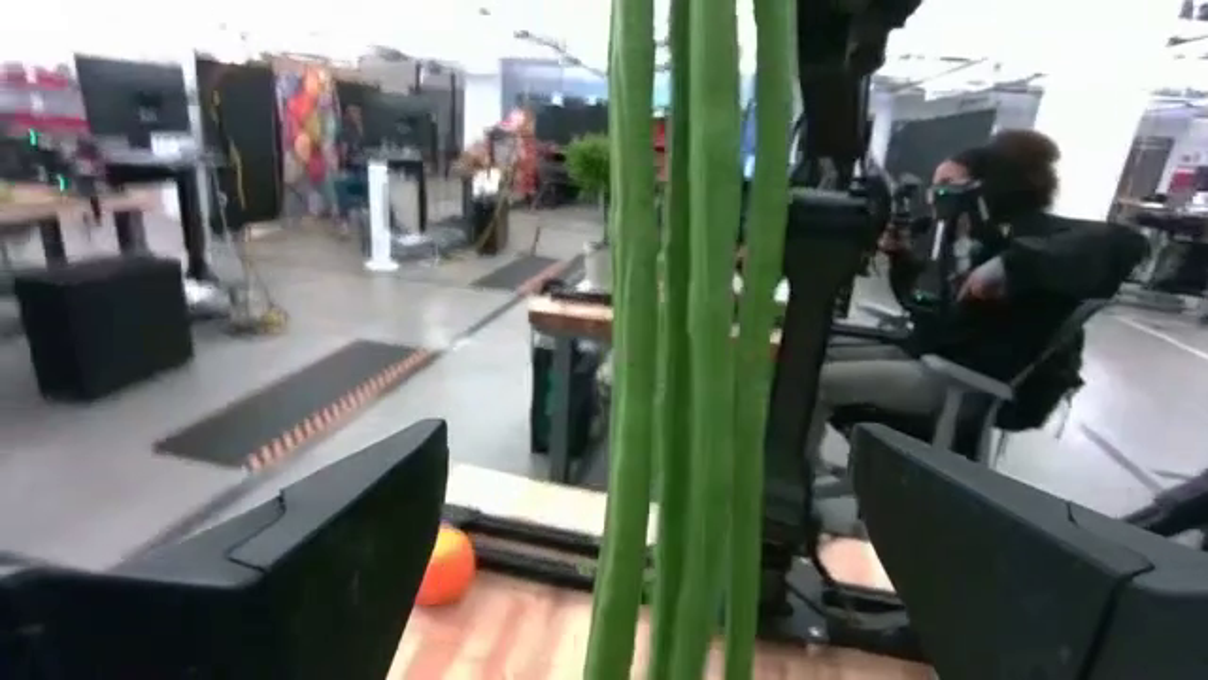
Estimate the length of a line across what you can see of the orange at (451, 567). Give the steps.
Real size ~ 7.0 cm
Edges: (439, 605), (462, 534)
Apparent size = sqrt((462 - 439)**2 + (605 - 534)**2) = 75 px
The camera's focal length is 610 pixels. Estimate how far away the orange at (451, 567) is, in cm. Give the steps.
Depth = focal length * real size / apparent size = 610 * 7.0 / 75 = 56.9 cm
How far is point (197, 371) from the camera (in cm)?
311.4
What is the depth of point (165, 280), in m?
2.960
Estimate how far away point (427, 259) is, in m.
5.676
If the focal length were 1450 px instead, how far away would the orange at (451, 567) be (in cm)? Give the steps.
Depth = focal length * real size / apparent size = 1450 * 7.0 / 75 = 135.3 cm
